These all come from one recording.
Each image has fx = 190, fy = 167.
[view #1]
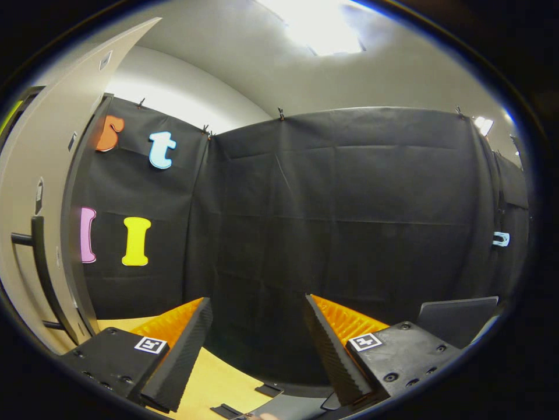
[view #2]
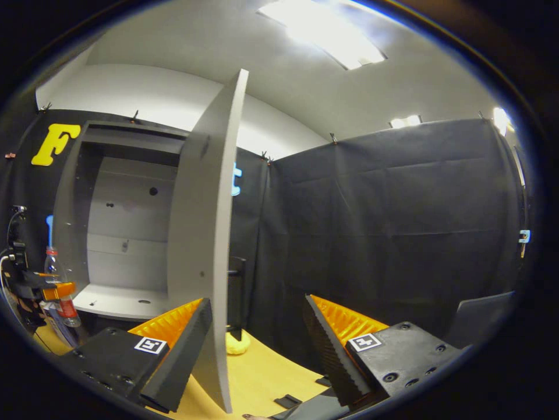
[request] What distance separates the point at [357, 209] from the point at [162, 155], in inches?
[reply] 38.3 inches
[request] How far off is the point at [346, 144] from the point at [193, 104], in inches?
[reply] 49.9 inches
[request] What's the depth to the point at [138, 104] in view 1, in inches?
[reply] 29.5 inches
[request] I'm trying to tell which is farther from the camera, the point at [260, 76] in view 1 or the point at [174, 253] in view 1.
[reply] the point at [260, 76] in view 1
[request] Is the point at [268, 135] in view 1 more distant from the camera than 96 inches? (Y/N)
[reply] N
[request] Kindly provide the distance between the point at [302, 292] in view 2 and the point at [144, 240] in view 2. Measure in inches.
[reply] 37.2 inches
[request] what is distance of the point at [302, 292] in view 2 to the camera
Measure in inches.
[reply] 41.5 inches
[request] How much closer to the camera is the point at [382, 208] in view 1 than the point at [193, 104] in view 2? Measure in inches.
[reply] 20.2 inches
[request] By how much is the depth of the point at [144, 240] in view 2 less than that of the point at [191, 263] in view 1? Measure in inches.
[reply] 17.8 inches
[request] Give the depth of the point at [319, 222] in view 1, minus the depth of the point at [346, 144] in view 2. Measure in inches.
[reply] -10.7 inches
